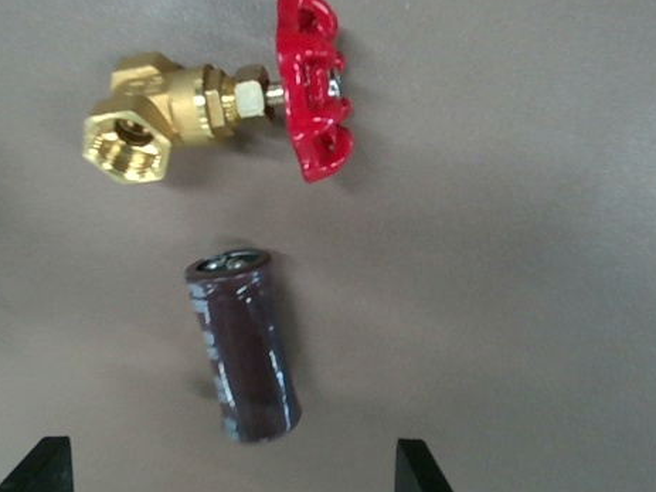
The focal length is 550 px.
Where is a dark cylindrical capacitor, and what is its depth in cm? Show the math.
Pixel: (230, 284)
Opposite edges: (225, 253), (262, 439)
Span in the image = sqrt((262 - 225)^2 + (439 - 253)^2) = 190 px
Physical span: about 6.6 cm
Distance = focal length * physical span / span in the image = 550 * 6.6 / 190 = 19.1 cm
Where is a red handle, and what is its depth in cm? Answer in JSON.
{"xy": [309, 57], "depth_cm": 13.3}
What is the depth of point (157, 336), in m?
0.210
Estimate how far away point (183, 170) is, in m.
0.190
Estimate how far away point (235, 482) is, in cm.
22.7
